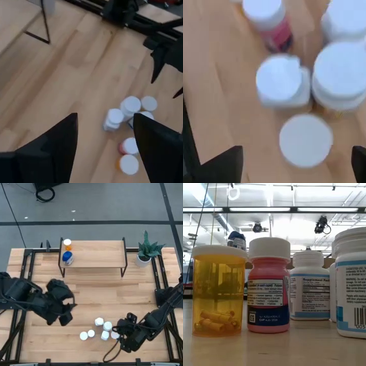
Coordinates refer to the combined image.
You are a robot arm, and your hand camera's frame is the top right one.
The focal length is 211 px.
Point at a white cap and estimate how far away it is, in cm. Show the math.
Pixel: (305, 140)
Endpoints: (286, 121), (324, 159)
Apparent span = sqrt((324 - 286)^2 + (159 - 121)^2) = 54 px
Real span: about 4.5 cm
Distance from the camera = focal length * real span / apparent span = 211 * 4.5 / 54 = 17.6 cm
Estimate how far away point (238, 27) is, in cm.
28.2
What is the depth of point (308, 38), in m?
0.26
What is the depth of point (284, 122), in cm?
25.4
